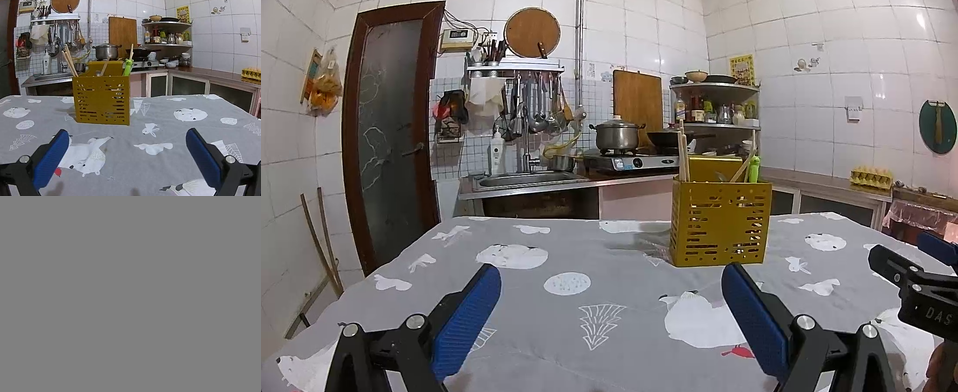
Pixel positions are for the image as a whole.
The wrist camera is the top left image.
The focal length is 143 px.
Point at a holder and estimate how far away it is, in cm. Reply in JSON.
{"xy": [102, 98], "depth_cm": 36.7}
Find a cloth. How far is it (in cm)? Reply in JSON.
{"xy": [172, 167], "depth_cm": 21.0}
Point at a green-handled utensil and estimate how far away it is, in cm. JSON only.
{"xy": [127, 67], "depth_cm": 40.6}
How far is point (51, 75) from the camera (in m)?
1.372
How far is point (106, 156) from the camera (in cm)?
24.7
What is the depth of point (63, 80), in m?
1.073
